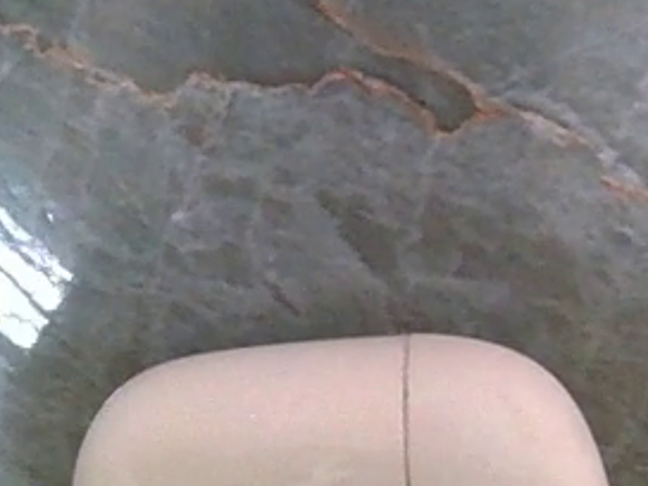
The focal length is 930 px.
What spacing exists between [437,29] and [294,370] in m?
0.031

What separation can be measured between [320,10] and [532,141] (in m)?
0.022

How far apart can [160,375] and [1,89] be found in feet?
0.096

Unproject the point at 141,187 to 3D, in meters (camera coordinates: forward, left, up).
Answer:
(0.085, 0.016, 0.005)

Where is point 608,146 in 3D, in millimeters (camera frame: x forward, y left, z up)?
(81, -25, 8)

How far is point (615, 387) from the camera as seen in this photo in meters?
0.087

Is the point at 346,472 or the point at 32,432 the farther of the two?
the point at 32,432

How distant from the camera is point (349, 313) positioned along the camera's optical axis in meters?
0.086

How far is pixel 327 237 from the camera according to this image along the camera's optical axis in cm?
8.5

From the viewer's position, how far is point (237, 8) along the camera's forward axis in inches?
3.14

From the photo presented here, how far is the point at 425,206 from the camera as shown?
83mm

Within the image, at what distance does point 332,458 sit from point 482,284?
0.080 feet

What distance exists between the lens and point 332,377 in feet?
0.238

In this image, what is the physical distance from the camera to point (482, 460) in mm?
68

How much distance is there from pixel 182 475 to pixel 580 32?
49 mm

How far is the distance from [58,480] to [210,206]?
3.2 cm

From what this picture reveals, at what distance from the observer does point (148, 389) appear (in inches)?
2.99

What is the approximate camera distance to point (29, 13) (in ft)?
0.266

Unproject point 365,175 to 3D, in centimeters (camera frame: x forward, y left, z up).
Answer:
(8.3, -0.4, 0.6)
